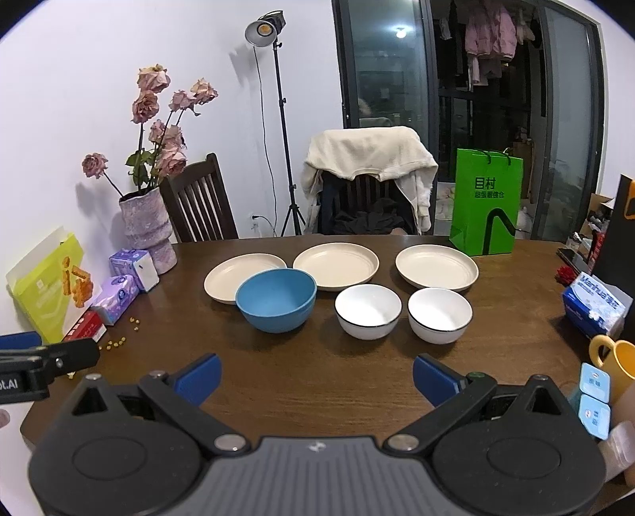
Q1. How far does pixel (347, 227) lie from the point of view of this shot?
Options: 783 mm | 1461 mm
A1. 1461 mm

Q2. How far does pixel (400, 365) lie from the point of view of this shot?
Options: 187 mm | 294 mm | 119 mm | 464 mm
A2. 464 mm

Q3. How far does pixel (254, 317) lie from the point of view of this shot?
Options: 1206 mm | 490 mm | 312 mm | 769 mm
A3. 490 mm

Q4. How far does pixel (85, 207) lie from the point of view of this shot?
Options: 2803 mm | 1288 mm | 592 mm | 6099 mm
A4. 592 mm

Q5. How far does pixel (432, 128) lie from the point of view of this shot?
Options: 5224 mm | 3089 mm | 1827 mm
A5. 1827 mm

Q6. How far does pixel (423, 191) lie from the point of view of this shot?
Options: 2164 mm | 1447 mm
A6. 1447 mm

